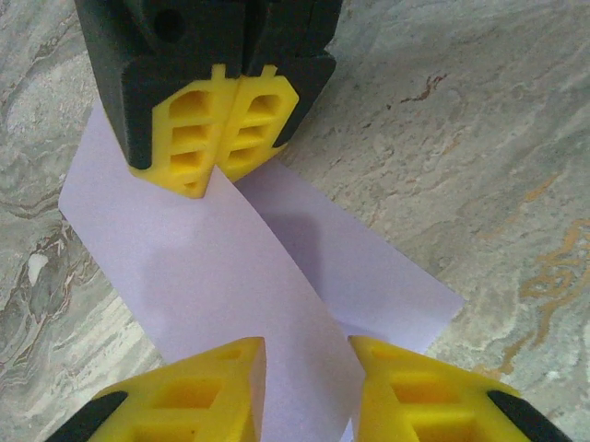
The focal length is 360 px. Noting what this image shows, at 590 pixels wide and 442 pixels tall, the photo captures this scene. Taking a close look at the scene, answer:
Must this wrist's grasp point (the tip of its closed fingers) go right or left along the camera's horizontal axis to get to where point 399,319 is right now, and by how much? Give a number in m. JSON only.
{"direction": "right", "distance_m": 0.031}

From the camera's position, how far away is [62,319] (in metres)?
0.200

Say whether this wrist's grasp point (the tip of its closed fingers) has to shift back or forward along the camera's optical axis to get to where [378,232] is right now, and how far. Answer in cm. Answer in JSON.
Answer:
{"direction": "forward", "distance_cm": 2.9}

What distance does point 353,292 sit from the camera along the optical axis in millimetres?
123

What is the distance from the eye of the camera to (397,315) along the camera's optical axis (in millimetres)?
115

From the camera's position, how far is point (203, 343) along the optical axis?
14.7cm

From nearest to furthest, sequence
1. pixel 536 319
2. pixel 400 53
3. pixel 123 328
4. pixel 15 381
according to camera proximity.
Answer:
pixel 536 319
pixel 400 53
pixel 123 328
pixel 15 381

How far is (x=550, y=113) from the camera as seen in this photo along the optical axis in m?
0.103

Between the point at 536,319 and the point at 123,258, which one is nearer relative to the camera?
the point at 536,319

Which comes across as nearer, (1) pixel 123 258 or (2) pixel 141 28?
(2) pixel 141 28

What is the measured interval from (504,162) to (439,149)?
19 mm

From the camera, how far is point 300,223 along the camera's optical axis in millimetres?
137

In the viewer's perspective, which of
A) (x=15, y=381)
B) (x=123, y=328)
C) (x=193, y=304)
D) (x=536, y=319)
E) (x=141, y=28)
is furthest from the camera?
(x=15, y=381)

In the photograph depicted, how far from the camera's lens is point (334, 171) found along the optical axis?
13.3 cm

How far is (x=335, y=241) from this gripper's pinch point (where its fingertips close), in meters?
0.047

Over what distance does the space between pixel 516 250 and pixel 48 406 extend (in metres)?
0.239

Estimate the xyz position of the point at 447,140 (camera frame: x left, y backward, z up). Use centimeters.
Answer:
(-4.7, -11.5, 2.6)

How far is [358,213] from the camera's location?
12.6 cm

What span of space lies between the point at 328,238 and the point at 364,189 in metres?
0.022

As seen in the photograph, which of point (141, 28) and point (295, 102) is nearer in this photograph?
point (141, 28)

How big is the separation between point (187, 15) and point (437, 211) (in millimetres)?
87

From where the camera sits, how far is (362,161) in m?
0.128

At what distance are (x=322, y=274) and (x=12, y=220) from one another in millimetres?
232

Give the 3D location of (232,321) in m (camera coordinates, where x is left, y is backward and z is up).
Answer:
(0.025, -0.138, -0.038)

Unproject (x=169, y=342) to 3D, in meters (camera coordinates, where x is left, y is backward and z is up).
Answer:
(0.057, -0.159, -0.053)

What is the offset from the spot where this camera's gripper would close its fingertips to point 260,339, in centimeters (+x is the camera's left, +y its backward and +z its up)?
(1.1, 0.5, 0.6)

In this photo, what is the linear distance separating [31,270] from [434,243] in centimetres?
23.7
